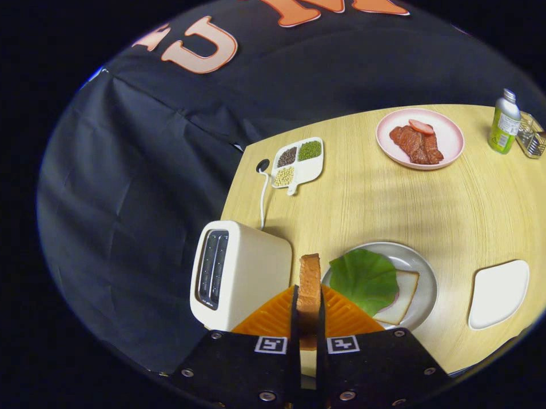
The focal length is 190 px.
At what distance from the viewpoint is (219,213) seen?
101.5cm

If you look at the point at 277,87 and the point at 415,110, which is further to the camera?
the point at 277,87

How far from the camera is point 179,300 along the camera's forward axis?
726 mm

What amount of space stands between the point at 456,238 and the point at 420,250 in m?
0.070

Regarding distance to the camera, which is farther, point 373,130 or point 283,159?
point 283,159

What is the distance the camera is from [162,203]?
0.795 meters

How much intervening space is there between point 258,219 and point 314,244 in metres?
0.185

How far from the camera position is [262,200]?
501 millimetres

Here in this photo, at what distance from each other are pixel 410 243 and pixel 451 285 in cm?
11.4

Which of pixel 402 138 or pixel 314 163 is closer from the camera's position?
pixel 402 138

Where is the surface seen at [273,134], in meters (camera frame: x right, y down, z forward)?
(-0.013, -0.400, 0.881)

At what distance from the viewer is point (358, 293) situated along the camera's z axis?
234 mm

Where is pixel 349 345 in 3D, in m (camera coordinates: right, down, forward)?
(0.029, 0.071, 0.054)

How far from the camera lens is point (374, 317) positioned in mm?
207

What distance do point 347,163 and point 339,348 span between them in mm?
413

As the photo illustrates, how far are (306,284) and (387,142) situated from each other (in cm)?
39.2

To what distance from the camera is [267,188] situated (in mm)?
528

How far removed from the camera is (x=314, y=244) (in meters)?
0.359

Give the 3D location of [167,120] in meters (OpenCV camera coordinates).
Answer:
(-0.545, -0.472, 0.731)

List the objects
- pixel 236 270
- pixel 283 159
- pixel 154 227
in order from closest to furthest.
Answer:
1. pixel 236 270
2. pixel 283 159
3. pixel 154 227

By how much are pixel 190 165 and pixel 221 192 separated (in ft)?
0.802

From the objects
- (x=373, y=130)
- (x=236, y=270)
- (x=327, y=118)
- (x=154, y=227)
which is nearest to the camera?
(x=236, y=270)

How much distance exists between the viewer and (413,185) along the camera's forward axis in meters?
0.276
